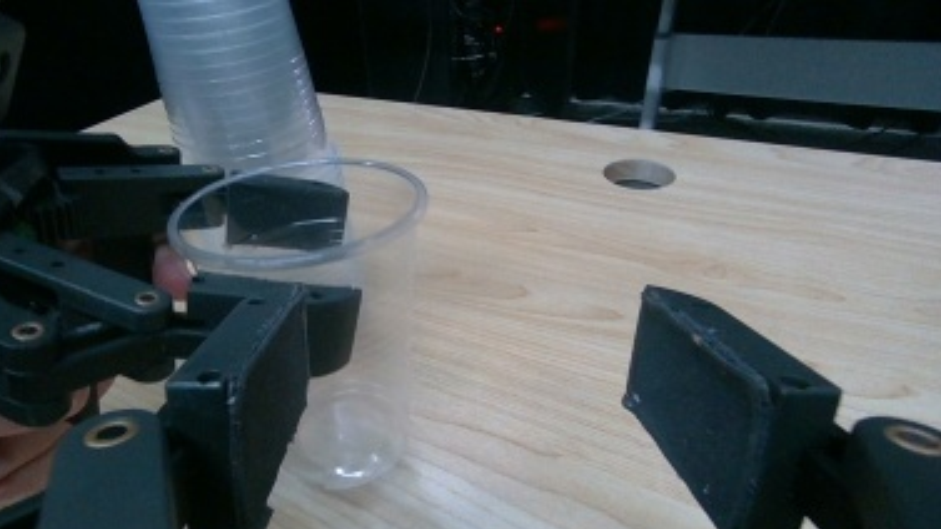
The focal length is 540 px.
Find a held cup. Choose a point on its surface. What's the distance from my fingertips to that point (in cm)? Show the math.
Where the fingertips would meet: pixel (458, 330), depth: about 11.2 cm
Held cup: pixel (380, 330), depth: about 16.0 cm
Forward = object depth - fingertip depth = 16.0 - 11.2 = 4.8 cm
Right of the fingertips: about -1.9 cm
Down from the fingertips: about 0.3 cm
Total distance = sqrt(forward^2 + right^2 + down^2) = sqrt(4.8^2 + (-1.9)^2 + 0.3^2) = 5.2 cm
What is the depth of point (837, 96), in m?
1.34
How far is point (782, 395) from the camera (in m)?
0.06
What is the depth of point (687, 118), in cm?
185.1
